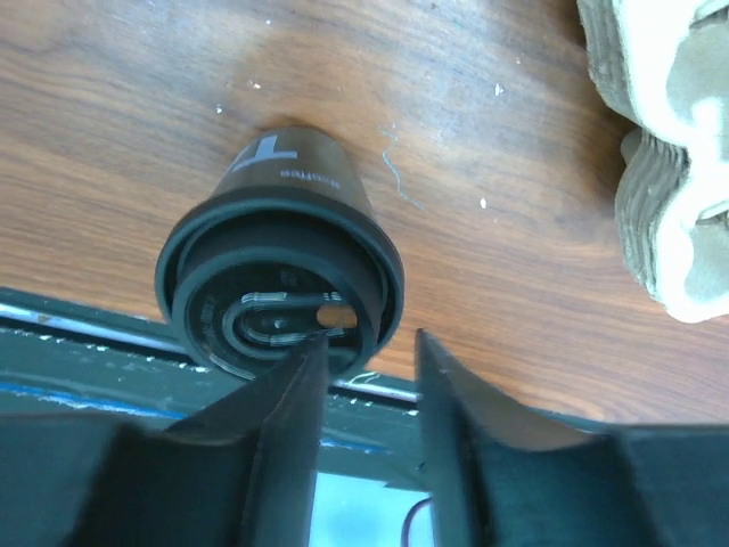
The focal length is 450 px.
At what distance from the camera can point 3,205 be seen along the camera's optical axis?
9.29 inches

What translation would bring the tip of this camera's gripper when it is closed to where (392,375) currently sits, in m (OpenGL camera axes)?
(0.017, -0.059, -0.212)

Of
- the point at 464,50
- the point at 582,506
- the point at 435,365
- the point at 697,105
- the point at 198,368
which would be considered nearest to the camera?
the point at 582,506

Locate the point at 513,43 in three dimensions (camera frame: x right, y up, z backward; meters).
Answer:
(0.065, 0.111, -0.208)

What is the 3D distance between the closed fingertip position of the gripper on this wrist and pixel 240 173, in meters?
0.08

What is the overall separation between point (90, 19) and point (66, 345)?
215 mm

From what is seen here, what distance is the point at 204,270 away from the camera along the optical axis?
5.41 inches

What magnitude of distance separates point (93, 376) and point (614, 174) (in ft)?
1.23

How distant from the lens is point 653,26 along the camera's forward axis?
140 mm

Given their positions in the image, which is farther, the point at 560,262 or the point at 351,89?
the point at 560,262

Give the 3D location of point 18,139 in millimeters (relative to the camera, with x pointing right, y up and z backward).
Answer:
(-172, 68, -215)

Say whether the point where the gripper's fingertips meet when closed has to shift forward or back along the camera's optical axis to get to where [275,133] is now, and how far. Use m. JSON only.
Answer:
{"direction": "forward", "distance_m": 0.054}

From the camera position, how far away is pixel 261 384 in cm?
9.4

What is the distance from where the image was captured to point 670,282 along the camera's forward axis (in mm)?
216

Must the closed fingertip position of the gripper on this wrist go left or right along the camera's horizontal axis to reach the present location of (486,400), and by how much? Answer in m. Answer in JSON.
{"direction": "right", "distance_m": 0.023}

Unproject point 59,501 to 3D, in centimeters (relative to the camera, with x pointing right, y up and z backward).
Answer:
(-2.1, -1.5, -3.0)

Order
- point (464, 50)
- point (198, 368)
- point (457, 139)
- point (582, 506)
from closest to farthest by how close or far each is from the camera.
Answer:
point (582, 506), point (464, 50), point (457, 139), point (198, 368)

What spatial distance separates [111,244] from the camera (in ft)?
0.85

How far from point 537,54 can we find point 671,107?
0.241 ft

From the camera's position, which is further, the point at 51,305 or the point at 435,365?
the point at 51,305

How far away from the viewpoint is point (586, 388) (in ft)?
1.31

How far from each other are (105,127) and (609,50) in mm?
221

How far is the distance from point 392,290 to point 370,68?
114mm

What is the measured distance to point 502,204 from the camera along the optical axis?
0.27 meters

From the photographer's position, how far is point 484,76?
0.22 metres

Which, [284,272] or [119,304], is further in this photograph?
[119,304]

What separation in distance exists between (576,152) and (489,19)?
9.0cm
